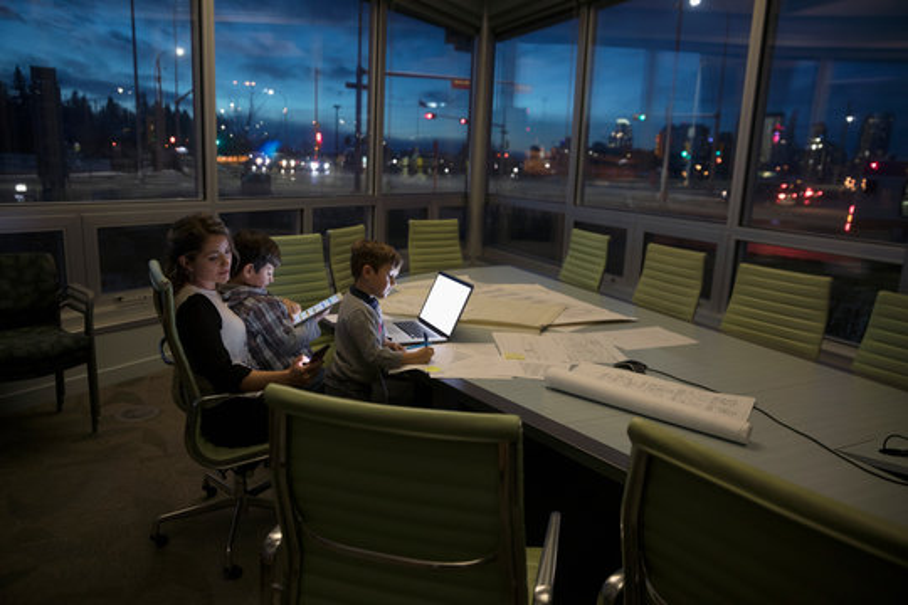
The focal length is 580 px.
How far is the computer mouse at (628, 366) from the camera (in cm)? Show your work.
Edge pixels: (615, 363), (647, 371)
True span ≈ 12.0 cm
Span in the image = √((647 - 615)² + (371 - 363)²) = 33 px
Distance from the camera = focal length · true span / span in the image = 580 · 12.0 / 33 = 210.9 cm
